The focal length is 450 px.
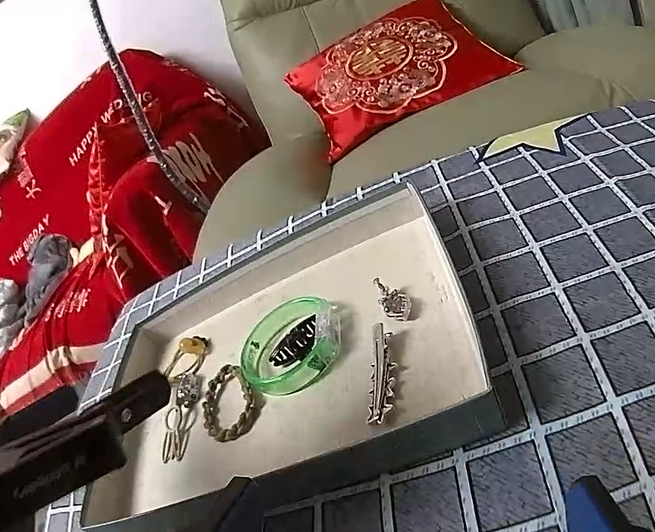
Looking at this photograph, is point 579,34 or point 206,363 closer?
point 206,363

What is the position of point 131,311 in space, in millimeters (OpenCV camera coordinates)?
(-247, 45, 528)

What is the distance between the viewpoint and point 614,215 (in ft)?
0.85

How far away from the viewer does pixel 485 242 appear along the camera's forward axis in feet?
0.98

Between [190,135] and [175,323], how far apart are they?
95.7 cm

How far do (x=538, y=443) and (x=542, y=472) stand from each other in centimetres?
1.4

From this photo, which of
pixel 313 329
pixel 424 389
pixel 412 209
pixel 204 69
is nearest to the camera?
pixel 424 389

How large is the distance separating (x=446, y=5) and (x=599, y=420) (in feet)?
3.67

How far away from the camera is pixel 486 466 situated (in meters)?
0.18

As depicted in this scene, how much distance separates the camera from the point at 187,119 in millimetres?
1311

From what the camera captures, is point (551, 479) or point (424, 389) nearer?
point (551, 479)

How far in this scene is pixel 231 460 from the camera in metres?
0.26

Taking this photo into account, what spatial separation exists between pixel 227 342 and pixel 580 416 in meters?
0.27

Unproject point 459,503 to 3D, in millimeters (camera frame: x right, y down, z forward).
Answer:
(56, 104, 173)

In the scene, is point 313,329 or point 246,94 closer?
point 313,329

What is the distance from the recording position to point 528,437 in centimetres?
17.9

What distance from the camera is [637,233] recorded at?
0.774 ft

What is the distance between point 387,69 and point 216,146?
643mm

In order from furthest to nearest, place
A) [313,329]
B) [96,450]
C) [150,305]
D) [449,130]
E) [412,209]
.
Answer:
[449,130] → [150,305] → [412,209] → [313,329] → [96,450]

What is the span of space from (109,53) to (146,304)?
1.784ft

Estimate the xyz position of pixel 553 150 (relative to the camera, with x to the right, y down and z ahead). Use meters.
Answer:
(0.189, -0.110, 0.352)

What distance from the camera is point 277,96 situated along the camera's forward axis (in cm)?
113.7

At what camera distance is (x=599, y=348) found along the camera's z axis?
0.633ft
